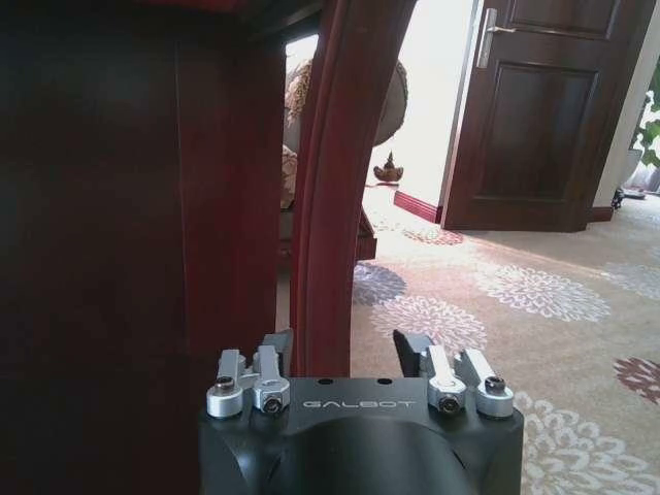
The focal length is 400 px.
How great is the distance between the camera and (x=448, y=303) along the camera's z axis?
1.29 metres

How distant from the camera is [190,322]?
77.3 cm

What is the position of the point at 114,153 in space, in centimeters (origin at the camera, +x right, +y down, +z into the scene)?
(-29.3, -13.4, 55.9)

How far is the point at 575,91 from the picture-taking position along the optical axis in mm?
1939

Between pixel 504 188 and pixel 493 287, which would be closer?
pixel 493 287

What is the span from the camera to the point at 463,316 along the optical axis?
48.28 inches

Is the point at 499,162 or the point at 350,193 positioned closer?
the point at 350,193

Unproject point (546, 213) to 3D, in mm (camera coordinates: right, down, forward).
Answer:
(1178, -189, 2147)

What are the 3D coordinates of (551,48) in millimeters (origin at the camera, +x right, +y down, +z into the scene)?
(1037, -922, 1841)

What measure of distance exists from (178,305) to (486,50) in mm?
1742

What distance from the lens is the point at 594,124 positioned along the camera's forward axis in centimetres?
202.3

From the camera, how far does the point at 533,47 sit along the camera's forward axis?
182.3 cm

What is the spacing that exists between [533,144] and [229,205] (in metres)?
1.80

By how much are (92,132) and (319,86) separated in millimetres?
358

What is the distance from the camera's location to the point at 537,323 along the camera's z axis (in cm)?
122.3

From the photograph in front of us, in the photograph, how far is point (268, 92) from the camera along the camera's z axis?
0.70 m

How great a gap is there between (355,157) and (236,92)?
379 millimetres

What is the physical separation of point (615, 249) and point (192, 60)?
2180 millimetres

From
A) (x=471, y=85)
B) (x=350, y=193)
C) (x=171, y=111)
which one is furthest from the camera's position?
(x=471, y=85)

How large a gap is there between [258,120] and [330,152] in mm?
370

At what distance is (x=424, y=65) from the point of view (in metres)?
2.18

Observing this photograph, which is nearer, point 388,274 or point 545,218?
point 388,274

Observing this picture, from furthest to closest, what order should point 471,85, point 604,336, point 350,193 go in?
point 471,85
point 604,336
point 350,193
